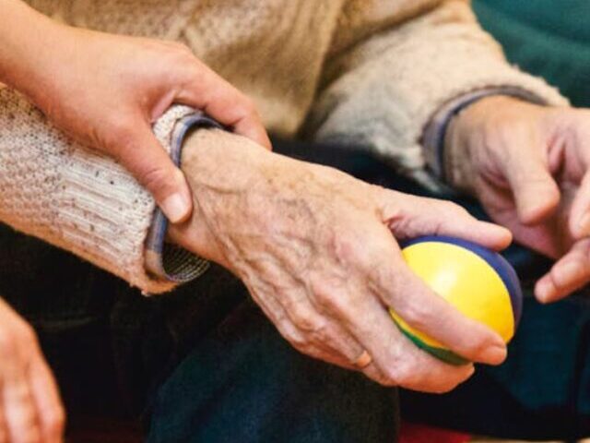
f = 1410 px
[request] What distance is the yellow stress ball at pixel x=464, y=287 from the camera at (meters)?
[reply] In camera coordinates, the yellow stress ball at pixel x=464, y=287 has a depth of 0.637m.
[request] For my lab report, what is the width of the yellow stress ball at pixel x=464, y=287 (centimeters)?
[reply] The width of the yellow stress ball at pixel x=464, y=287 is 6.3cm.
